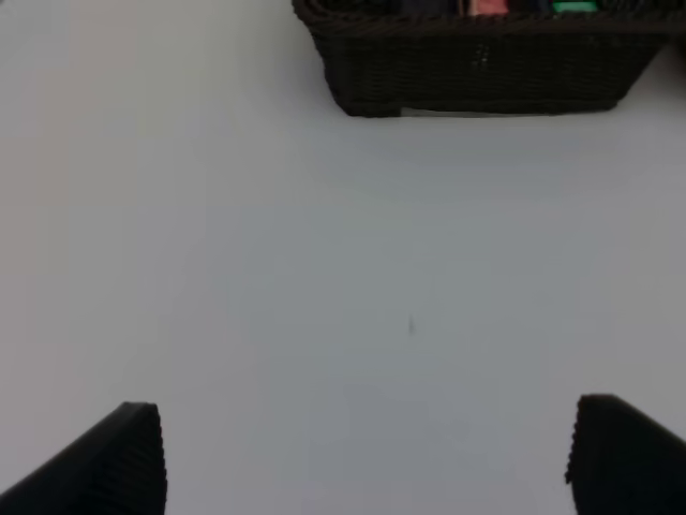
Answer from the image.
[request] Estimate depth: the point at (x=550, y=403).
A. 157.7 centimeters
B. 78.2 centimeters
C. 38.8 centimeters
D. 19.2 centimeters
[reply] C.
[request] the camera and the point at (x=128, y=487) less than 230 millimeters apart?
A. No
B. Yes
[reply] B.
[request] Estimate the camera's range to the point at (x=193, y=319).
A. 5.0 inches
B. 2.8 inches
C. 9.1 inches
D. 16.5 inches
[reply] D.
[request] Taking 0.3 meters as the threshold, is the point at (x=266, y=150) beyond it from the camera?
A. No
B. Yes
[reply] B.
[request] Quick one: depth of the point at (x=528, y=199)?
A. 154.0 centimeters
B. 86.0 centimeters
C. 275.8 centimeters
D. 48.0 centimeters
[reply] D.
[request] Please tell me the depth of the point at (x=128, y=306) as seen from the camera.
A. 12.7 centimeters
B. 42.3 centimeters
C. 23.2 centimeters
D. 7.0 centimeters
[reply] B.
